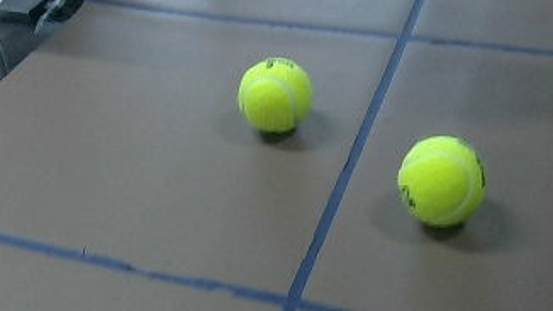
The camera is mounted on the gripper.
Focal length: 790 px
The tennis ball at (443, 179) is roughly 65 millimetres across.
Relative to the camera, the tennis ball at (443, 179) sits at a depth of 596 millimetres.
